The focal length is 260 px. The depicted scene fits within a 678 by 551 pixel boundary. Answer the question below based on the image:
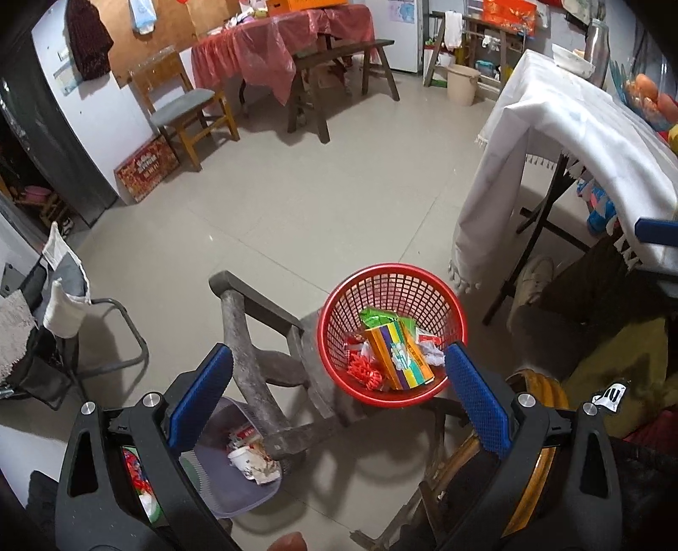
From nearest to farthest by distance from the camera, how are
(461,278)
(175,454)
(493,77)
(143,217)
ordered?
(175,454) < (461,278) < (143,217) < (493,77)

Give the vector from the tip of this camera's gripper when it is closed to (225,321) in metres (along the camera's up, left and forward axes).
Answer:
(-0.026, 0.138, 0.161)

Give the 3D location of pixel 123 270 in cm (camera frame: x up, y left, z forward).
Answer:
(0.5, 113.7, 102.3)

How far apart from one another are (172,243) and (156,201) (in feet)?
1.55

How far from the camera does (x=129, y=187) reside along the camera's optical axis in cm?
120.5

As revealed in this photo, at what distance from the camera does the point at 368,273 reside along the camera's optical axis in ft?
1.27

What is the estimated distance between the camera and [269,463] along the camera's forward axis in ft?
1.62

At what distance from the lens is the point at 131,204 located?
4.333 ft

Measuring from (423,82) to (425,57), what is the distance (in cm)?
29.4

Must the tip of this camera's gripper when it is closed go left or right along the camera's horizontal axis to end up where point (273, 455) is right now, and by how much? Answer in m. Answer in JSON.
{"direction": "left", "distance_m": 0.064}

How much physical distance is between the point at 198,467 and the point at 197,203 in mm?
1197

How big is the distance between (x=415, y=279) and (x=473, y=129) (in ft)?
4.98

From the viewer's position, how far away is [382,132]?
53.16 inches

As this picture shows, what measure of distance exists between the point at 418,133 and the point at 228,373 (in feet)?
5.16

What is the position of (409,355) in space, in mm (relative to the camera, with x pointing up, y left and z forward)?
(-118, -98, 345)

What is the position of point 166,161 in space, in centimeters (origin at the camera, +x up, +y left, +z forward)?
(73.8, 115.7, 135.4)

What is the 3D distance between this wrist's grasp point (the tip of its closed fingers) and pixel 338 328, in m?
0.28

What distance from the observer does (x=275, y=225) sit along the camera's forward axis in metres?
1.03

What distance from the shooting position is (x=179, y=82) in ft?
3.83

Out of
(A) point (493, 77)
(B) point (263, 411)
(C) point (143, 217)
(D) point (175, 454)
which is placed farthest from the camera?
(A) point (493, 77)

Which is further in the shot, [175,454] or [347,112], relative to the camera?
[347,112]

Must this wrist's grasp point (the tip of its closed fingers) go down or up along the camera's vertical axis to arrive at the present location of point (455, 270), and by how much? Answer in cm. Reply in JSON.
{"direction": "up", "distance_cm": 3.7}

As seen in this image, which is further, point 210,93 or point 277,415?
point 210,93

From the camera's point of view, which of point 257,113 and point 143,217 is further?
point 257,113

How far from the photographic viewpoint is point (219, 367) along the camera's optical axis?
0.295ft

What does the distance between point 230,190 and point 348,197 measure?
612 millimetres

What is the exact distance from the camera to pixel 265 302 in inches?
15.89
